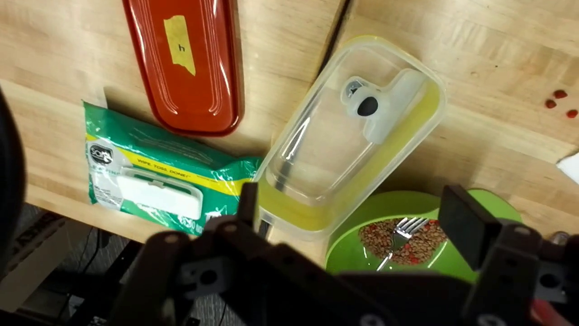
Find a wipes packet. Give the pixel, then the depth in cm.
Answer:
(169, 174), 42.0 cm

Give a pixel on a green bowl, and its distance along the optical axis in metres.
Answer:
(398, 201), 0.362 metres

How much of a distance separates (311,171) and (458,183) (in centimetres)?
18.1

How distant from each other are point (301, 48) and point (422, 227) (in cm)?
27.2

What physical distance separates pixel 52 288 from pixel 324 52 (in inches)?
76.20

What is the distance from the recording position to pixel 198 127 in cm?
41.9

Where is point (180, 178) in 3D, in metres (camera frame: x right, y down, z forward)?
(-0.139, 0.018, 0.421)

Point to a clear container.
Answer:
(296, 208)

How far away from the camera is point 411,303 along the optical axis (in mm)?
85

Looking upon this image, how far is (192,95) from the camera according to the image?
395mm

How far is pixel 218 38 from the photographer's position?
0.351 m

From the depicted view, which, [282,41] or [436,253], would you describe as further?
[436,253]

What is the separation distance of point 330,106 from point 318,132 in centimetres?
3.8

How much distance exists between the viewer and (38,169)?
21.04 inches

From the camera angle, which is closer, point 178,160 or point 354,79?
point 354,79

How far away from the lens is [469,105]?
1.159ft

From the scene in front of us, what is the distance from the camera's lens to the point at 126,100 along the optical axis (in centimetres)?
43.3

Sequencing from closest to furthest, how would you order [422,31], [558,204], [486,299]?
[486,299] < [422,31] < [558,204]

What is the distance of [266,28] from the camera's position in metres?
0.350

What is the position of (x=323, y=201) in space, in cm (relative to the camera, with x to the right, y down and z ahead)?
(4.5, 5.2, 45.4)

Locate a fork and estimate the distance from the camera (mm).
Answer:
[399,240], 446 mm
